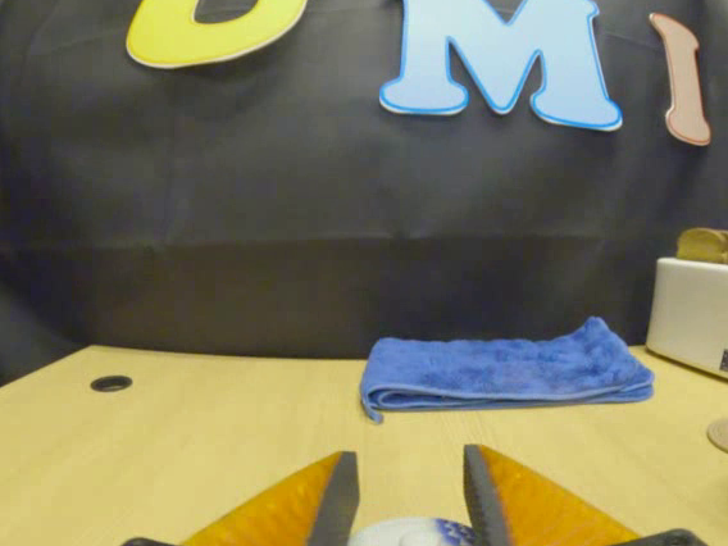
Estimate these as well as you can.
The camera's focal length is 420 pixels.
> Now determine: the folded blue towel at [505, 371] or the wooden table at [182, 450], which is farther from the camera? Reply in plain English.
Comparing how far the folded blue towel at [505, 371] and the wooden table at [182, 450] are from the camera, the farther is the folded blue towel.
> Now determine: the spot at [523, 514] or the white toaster at [719, 319], which is farther from the camera? Reply in plain English.
Comparing how far the spot at [523, 514] and the white toaster at [719, 319] are from the camera, the farther is the white toaster at [719, 319].
> Now determine: the spot at [195, 477] or the spot at [187, 117], which is farther from the camera? Reply in plain English.
Comparing how far the spot at [195, 477] and the spot at [187, 117] are from the camera, the farther is the spot at [187, 117].
> Now determine: the spot at [82, 110] or the spot at [346, 410], which is farther from the camera? Reply in plain English.
Comparing how far the spot at [82, 110] and the spot at [346, 410] are from the camera, the farther is the spot at [82, 110].
